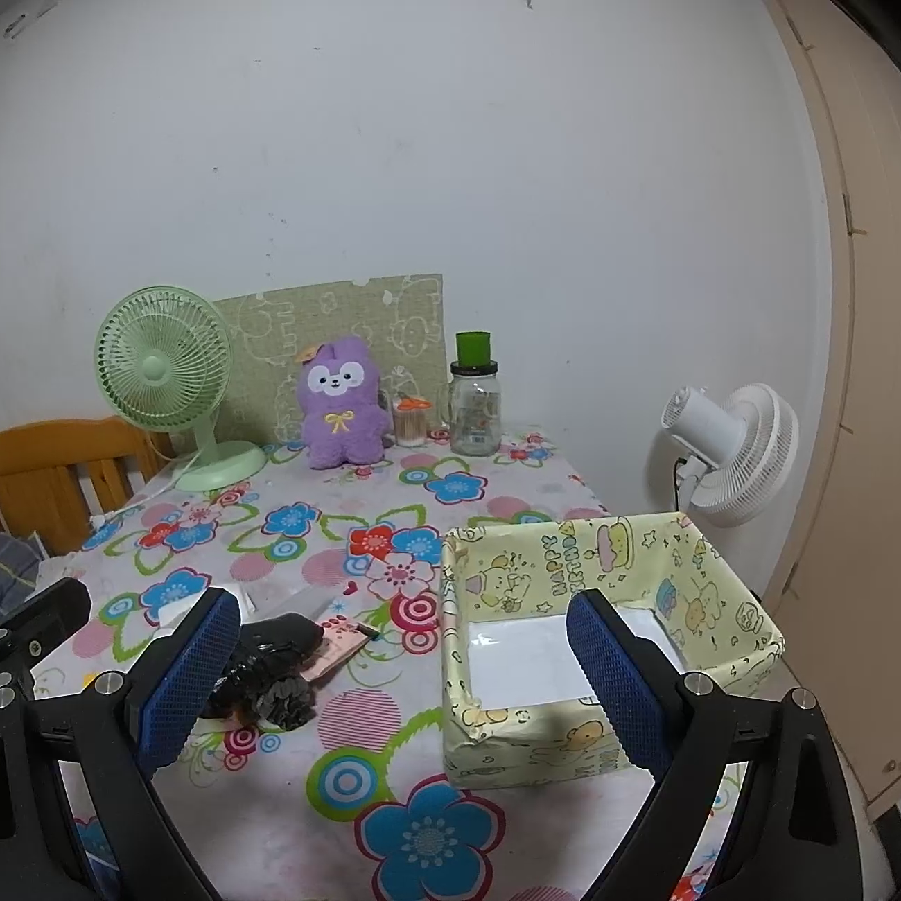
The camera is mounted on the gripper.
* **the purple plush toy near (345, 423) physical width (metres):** 0.124
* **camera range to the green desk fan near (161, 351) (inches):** 19.6
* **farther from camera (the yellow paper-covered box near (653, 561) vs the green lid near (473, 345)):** green lid
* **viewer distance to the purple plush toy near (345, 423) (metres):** 0.649
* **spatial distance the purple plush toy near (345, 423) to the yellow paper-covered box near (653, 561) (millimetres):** 479
